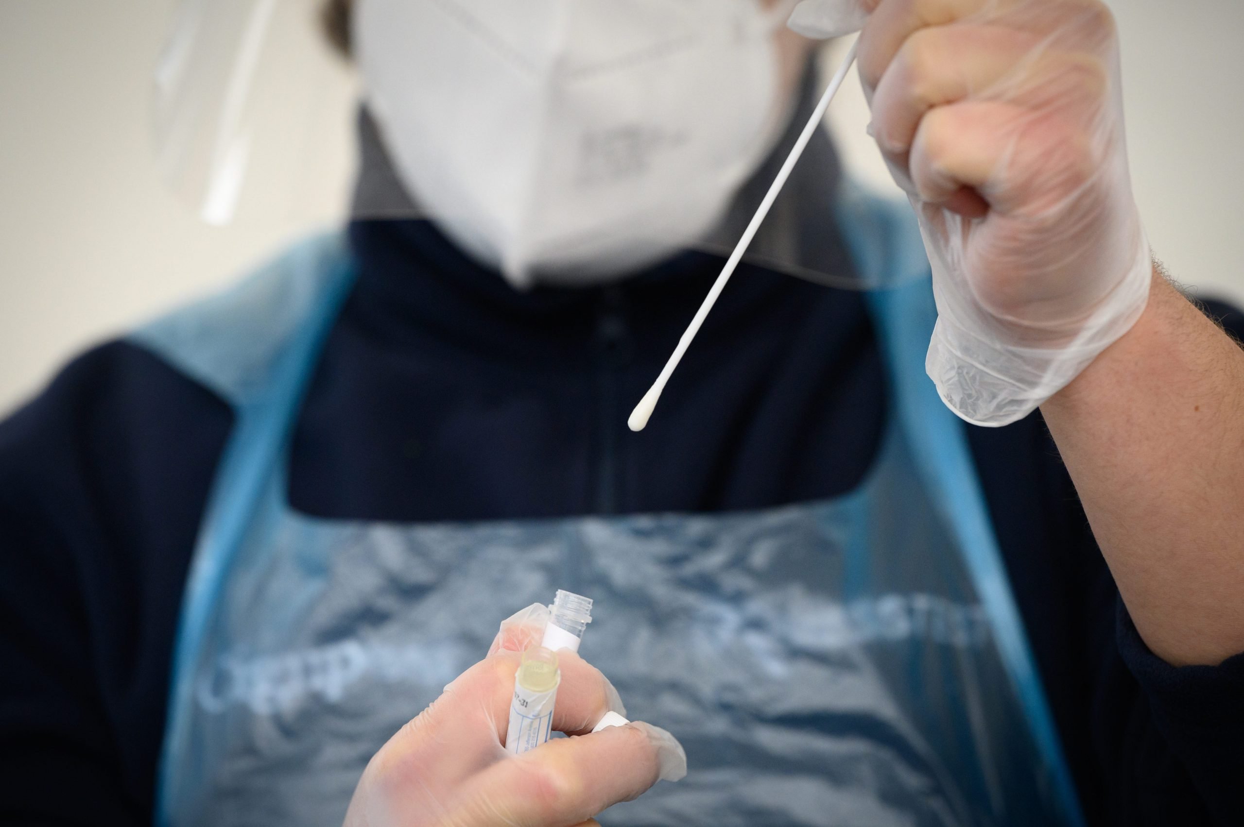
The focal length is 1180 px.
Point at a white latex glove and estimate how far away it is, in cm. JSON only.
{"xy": [505, 781], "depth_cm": 32.7}
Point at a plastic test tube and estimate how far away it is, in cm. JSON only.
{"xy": [532, 700], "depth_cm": 32.0}
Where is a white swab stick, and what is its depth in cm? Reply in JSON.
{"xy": [743, 246], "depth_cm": 34.7}
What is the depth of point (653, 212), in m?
0.49
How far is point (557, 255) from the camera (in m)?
0.52
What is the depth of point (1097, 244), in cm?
32.7
